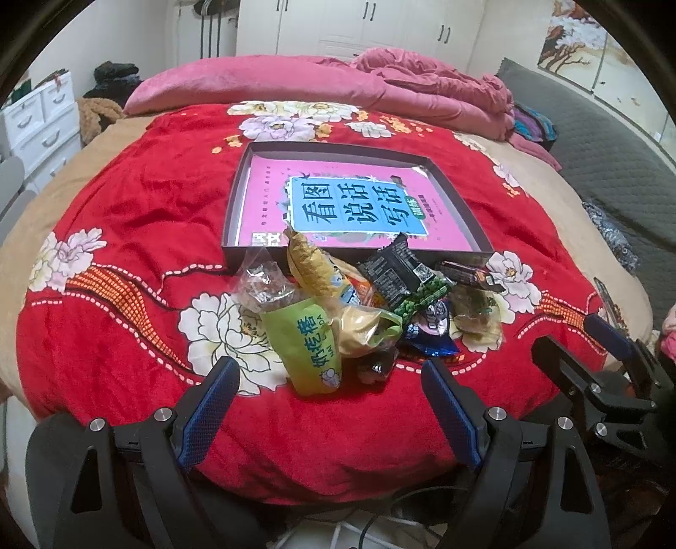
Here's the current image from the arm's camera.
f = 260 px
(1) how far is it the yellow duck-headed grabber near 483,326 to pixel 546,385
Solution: Can't see any yellow duck-headed grabber.
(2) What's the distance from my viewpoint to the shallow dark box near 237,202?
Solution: 11.0 inches.
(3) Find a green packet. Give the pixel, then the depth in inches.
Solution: 303,349, 6.6 inches
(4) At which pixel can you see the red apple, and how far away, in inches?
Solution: Not visible.
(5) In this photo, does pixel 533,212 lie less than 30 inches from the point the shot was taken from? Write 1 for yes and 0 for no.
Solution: 1
